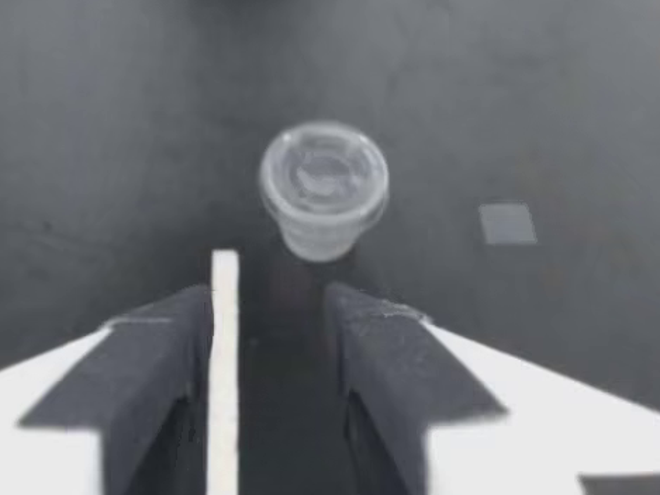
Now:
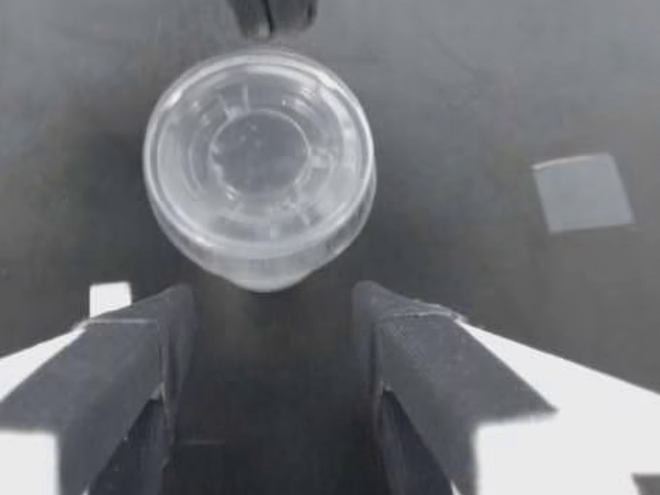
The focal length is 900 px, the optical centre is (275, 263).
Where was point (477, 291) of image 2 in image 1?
[444, 273]
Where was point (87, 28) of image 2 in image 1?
[226, 115]
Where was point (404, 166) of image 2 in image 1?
[407, 205]
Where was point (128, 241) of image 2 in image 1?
[246, 230]
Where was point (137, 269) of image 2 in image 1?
[251, 245]
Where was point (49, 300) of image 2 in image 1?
[200, 257]
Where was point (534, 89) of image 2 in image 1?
[485, 170]
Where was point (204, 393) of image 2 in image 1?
[287, 311]
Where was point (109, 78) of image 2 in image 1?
[237, 143]
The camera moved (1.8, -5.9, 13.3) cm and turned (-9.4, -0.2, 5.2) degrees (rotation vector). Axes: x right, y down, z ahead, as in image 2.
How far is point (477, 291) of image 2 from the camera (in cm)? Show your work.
In image 1: (444, 273)
Lens distortion: small
Without the rotation = (444, 273) rotated by (9.4, 0.2, -5.2) degrees = (443, 109)
Disparity in y = 109 − 291 = -182 px
Pixels from centre = 109 − 263 = -154 px
Depth = (focal length × move down − pixels from centre × move ahead) / disparity = (900 × (-5.9) − (-154) × 13.3) / (-182) = (-5310 − (-2048.2)) / (-182) = -3261.8 / (-182) = 17.9 cm
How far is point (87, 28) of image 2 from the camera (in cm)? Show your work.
In image 1: (226, 115)
Lens distortion: small
Without the rotation = (226, 115) rotated by (9.4, 0.2, -5.2) degrees = (207, -37)
Disparity in x = 207 − 87 = 120 px
Pixels from centre = 207 − 275 = -68 px
Depth = (focal length × move right − pixels from centre × move ahead) / disparity = (900 × 1.8 − (-68) × 13.3) / 120 = (1620 − (-904.4)) / 120 = 2524.4 / 120 = 21.0 cm
